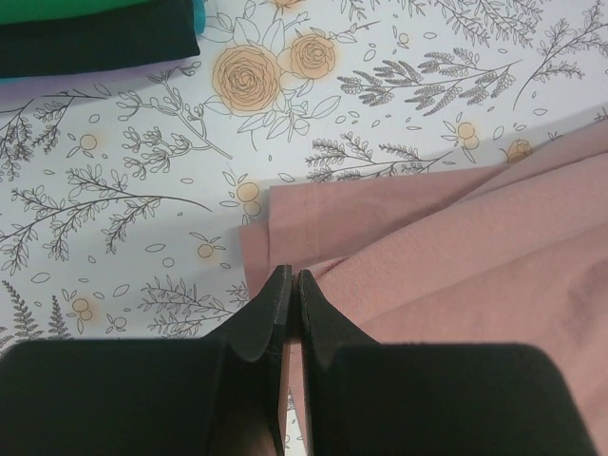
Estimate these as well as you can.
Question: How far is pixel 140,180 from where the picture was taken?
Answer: ~21.3 centimeters

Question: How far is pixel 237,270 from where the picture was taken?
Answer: ~22.1 centimeters

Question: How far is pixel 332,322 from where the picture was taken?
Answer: ~9.0 centimeters

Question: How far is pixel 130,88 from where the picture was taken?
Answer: ~21.0 centimeters

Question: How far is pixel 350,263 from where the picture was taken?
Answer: ~17.4 centimeters

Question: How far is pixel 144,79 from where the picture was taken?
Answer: ~21.0 centimeters

